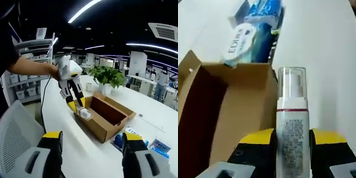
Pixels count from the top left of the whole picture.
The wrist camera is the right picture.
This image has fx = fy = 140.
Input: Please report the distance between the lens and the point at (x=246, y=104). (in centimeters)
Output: Roughly 30.1 centimeters from the viewpoint.
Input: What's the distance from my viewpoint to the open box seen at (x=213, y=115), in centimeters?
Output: Around 30.1 centimeters.
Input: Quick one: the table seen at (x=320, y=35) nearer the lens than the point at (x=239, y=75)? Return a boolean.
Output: false
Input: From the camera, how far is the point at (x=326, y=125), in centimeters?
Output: Its depth is about 24.4 centimeters.
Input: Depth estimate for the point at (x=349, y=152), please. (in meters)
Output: The point at (x=349, y=152) sits about 0.068 meters away.
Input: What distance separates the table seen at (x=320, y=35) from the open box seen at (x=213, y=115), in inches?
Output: I get 13.3 inches.
